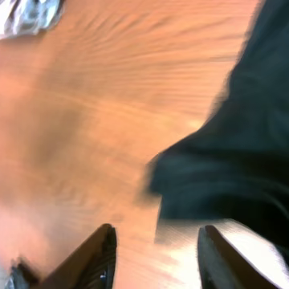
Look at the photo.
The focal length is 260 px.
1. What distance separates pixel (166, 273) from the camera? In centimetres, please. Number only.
34.0
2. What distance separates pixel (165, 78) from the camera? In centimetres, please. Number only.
33.7
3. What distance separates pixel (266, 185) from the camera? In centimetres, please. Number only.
26.4
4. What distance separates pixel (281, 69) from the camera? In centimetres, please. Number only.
25.4
